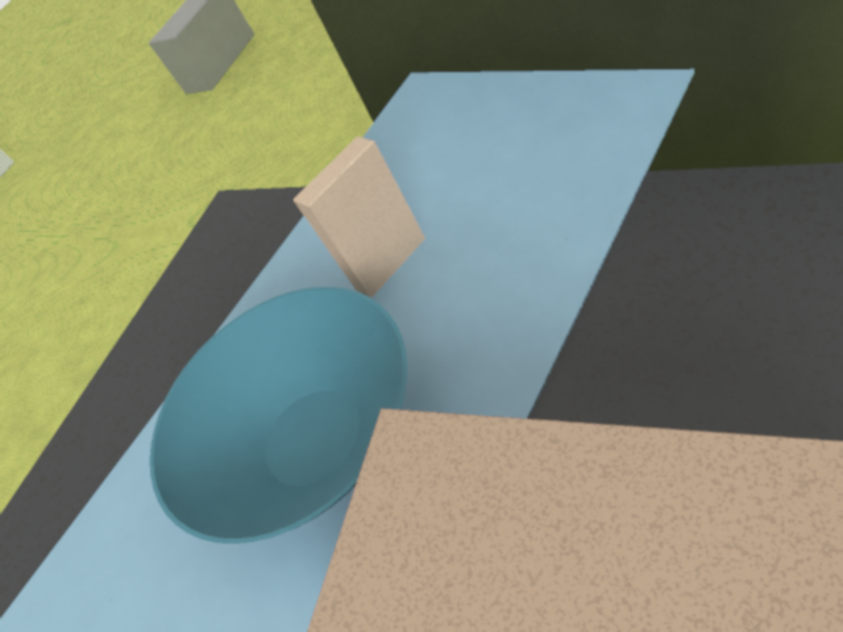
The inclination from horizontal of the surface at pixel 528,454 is 0 deg.
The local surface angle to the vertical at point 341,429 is 90 deg.
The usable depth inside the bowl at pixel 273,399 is 0.046 metres.
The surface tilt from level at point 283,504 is 39 deg.
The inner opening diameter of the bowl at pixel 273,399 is 0.161 metres.
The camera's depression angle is 46 deg.
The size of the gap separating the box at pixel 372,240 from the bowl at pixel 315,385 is 0.027 metres.
